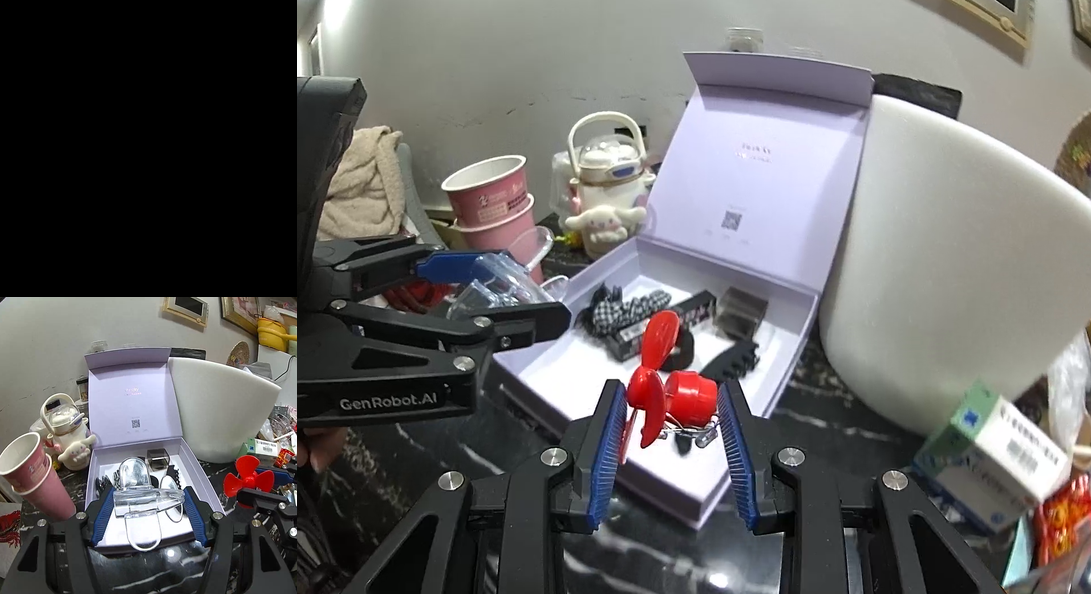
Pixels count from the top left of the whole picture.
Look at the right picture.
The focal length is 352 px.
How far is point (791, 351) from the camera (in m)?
0.33
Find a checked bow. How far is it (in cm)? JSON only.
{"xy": [631, 307], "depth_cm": 32.4}
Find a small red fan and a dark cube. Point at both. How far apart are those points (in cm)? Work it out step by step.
Small red fan: pixel (674, 392), depth: about 11.7 cm
Dark cube: pixel (743, 312), depth: about 33.3 cm
Gap in the image plane: about 6.9 cm
Depth gap = 33.3 - 11.7 = 21.6 cm
Total distance = sqrt(gap in the image plane^2 + depth gap^2) = sqrt(6.9^2 + 21.6^2) = 22.7 cm
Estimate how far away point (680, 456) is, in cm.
25.2
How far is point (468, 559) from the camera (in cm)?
5.0
